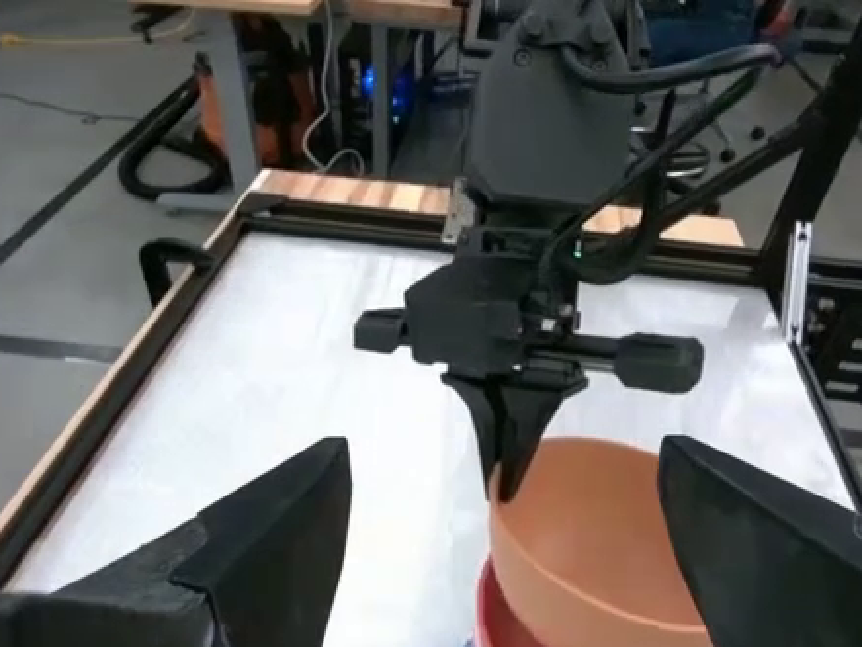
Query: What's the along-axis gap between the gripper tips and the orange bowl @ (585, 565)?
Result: ~218mm
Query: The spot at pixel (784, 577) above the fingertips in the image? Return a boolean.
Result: false
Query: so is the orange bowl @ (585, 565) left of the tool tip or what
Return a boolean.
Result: false
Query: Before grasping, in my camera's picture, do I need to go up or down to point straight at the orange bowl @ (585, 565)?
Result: down
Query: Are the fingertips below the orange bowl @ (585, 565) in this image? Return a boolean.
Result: false
